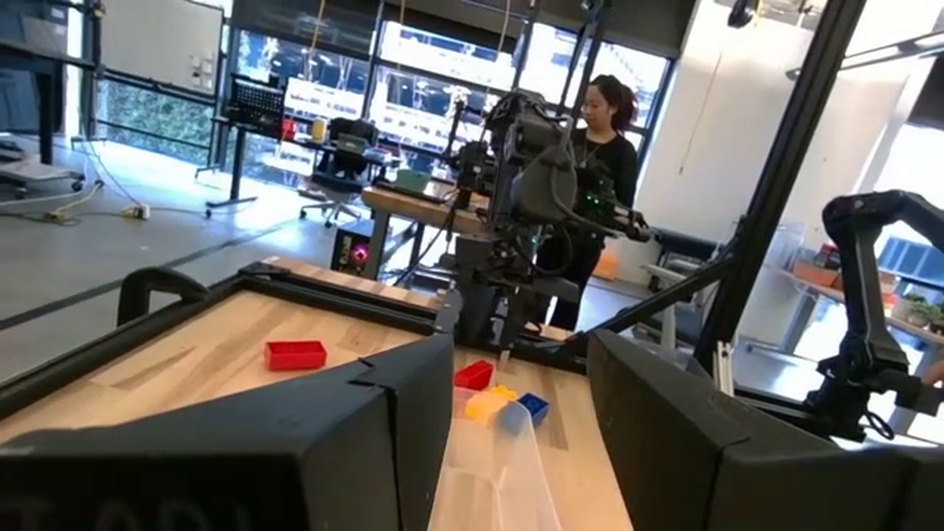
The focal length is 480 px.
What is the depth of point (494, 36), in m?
4.204
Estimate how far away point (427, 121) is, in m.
4.312
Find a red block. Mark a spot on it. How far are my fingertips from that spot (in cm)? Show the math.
Where the fingertips would meet: at (521, 353), depth: about 11.0 cm
Red block: at (289, 354), depth: about 55.2 cm
Ahead = object depth - fingertip depth = 55.2 - 11.0 = 44.2 cm
Right of the fingertips: about -22.7 cm
Down from the fingertips: about 7.9 cm
Straight-line distance = sqrt(ahead^2 + right^2 + down^2) = sqrt(44.2^2 + (-22.7)^2 + 7.9^2) = 50.3 cm
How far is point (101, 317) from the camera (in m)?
2.091
